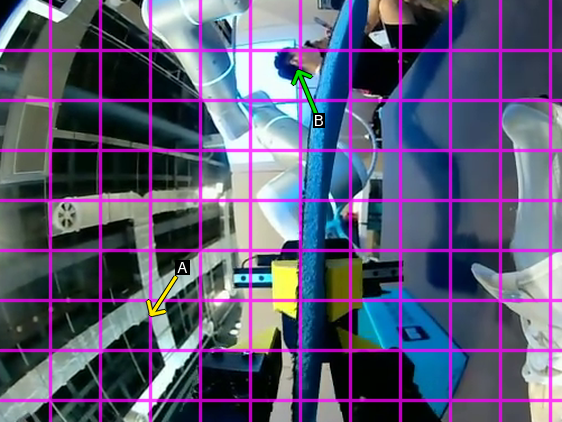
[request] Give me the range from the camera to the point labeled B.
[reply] Around 1.26 m.
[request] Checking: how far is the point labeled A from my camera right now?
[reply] Around 4.44 m.
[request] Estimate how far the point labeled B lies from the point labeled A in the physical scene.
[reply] Around 5.39 m.
